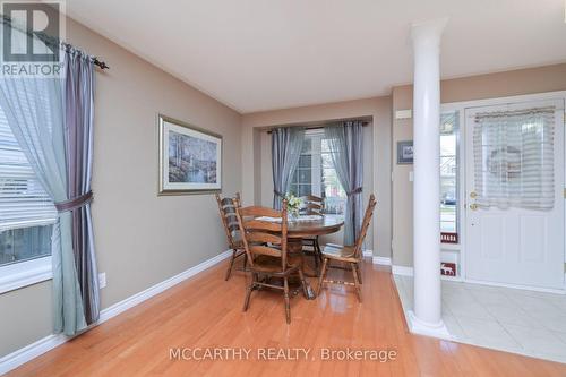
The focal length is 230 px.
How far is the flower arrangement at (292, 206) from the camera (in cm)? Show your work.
Opposite edges: (290, 193), (295, 217)
Real span ≈ 32.6 cm
Apparent span = √((295 - 290)² + (217 - 193)²) = 25 px
Distance = focal length × real span / apparent span = 230 × 32.6 / 25 = 299.9 cm
